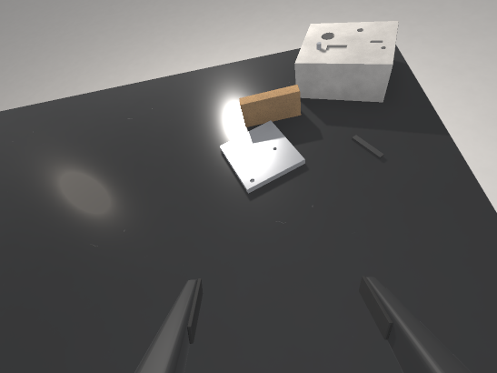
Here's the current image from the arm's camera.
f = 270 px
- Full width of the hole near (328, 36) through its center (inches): 1.0
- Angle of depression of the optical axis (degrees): 52
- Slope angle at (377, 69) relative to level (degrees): 90
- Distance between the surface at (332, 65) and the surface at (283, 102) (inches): 4.1
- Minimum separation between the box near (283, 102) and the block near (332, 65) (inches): 1.2
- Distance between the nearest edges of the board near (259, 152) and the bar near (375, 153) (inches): 3.6
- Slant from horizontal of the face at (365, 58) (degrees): 0
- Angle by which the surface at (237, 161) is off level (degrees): 0
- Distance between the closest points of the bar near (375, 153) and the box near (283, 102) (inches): 4.4
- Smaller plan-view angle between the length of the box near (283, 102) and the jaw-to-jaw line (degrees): 5
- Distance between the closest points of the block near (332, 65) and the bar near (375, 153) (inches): 3.7
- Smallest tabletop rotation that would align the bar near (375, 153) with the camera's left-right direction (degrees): 57
